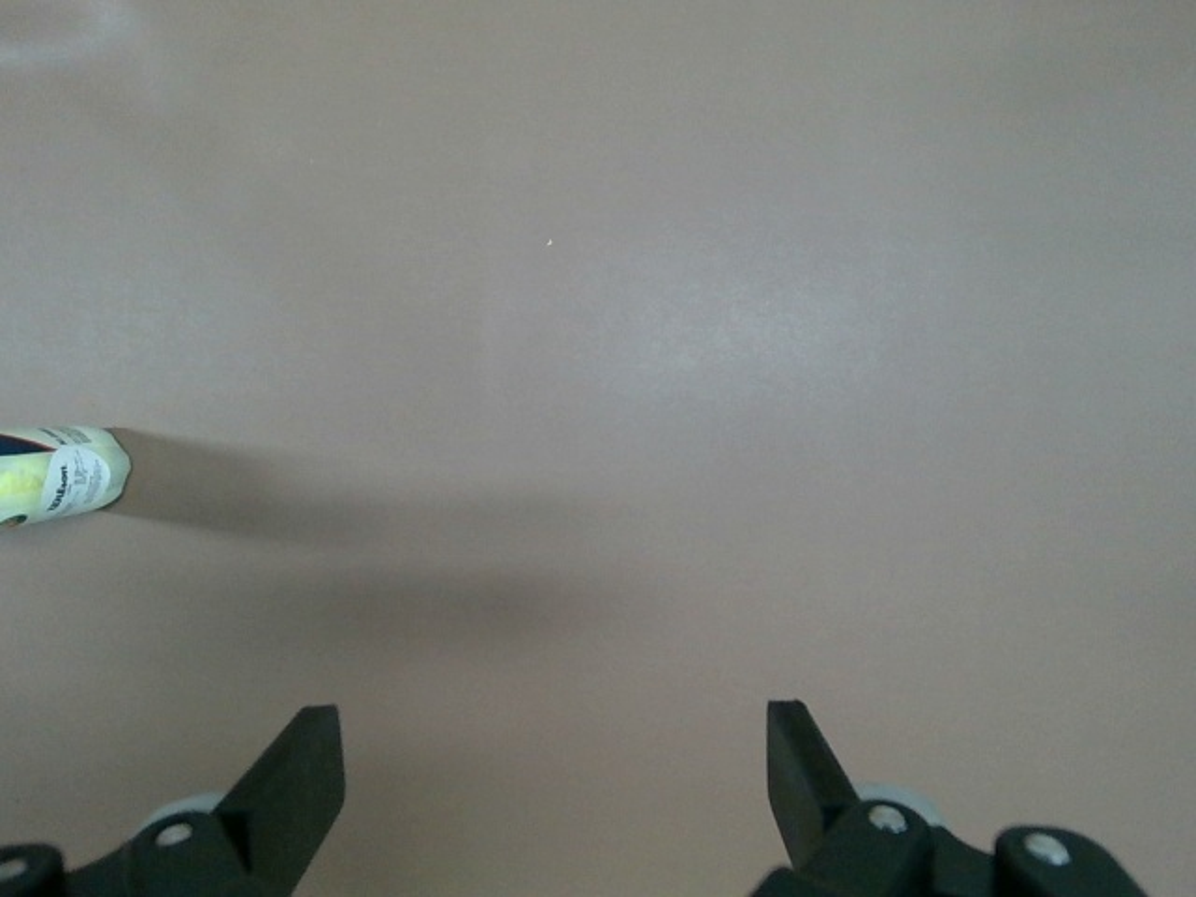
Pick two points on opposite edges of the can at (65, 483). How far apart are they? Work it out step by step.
True size: about 7.1 cm
Edge pixels: (65, 427), (65, 516)
Apparent size = 516 - 427 = 89 px
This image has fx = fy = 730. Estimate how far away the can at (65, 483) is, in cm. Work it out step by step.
Depth = focal length * true size / apparent size = 730 * 7.1 / 89 = 58.2 cm
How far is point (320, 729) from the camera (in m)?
0.143
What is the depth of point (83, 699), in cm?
63.6
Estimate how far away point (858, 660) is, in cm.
62.7
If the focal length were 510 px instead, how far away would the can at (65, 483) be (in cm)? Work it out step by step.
Depth = focal length * true size / apparent size = 510 * 7.1 / 89 = 40.7 cm
